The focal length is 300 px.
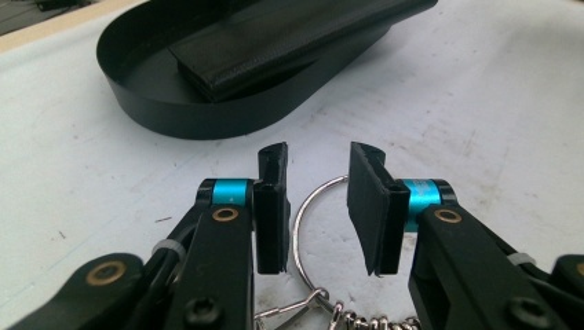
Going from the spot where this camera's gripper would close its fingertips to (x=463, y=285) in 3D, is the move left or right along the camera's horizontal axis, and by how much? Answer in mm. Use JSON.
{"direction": "right", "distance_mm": 21}

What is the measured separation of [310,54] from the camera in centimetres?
19.0

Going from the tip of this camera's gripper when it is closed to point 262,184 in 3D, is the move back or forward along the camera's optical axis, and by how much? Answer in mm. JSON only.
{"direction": "back", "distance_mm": 32}

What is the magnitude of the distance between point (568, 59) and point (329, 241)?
0.29 meters

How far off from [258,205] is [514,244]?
5.92 inches

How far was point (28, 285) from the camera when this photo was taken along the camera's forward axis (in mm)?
135

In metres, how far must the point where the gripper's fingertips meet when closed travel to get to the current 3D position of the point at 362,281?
0.06

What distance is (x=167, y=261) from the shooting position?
0.07 metres

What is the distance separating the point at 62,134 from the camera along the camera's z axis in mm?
192

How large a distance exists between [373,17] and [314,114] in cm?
8.0

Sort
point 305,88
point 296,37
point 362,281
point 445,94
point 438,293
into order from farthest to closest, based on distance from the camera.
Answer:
1. point 445,94
2. point 305,88
3. point 296,37
4. point 362,281
5. point 438,293

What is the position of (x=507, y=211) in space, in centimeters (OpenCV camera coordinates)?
(12.2, 2.6, 16.9)

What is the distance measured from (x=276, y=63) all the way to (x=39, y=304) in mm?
166

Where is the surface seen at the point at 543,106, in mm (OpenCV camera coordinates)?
(193, -45, 228)

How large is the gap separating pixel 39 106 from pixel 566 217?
1.122 ft

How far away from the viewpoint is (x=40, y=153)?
0.598 ft

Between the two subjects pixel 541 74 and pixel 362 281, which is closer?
pixel 362 281

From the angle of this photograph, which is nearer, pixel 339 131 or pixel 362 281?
pixel 362 281

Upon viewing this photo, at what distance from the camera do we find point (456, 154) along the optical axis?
0.635 ft

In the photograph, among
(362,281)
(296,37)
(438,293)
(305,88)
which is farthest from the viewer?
(305,88)

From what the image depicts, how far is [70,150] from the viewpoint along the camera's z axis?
18.4cm

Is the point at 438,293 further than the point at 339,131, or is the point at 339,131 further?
the point at 339,131

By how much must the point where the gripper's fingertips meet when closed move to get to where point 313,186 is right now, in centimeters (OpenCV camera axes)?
(0.3, 0.5, 6.1)

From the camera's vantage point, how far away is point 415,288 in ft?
0.25

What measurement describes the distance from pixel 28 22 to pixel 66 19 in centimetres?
170.5

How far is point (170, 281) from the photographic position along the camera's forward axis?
0.06 metres

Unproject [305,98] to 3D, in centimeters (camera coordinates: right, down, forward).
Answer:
(0.9, -4.9, 21.7)
